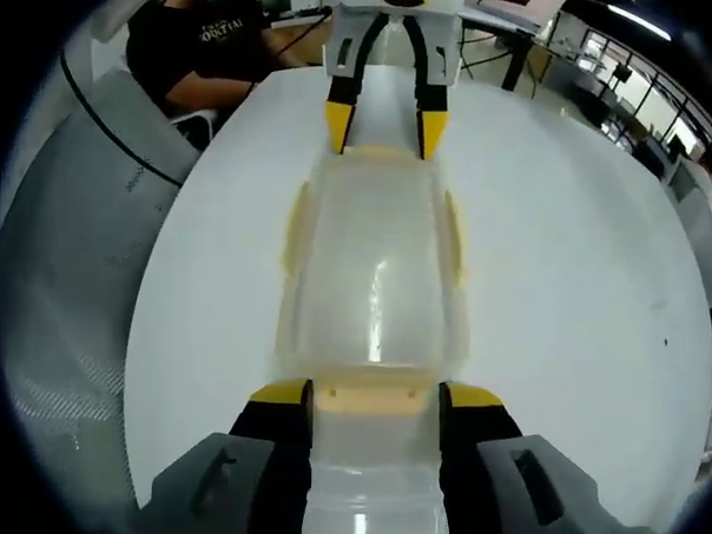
1. What is the distance between the camera and point [336, 236]? Tell me briefly.
It's about 6.7in away.
2. Point [221, 196] vs point [382, 409]: how much deeper into the scene is the first? Tell me briefly.
Approximately 3.1in.
3. camera to point [390, 384] distance pls
Tell me briefly.
Somewhere near 4.8in.
4. What's the distance from my viewpoint to point [373, 144]? Tell me briefly.
8.6in from the camera.
5. At what distance from the camera does point [384, 461] appear? Tell me briefly.
It's roughly 4.2in from the lens.
6. Tell me the distance between the camera and point [406, 134]. Tell me briefly.
9.0in.
7. Kindly provide the distance between point [384, 461] and point [382, 409]. Tell me briefly.
About 1.3in apart.
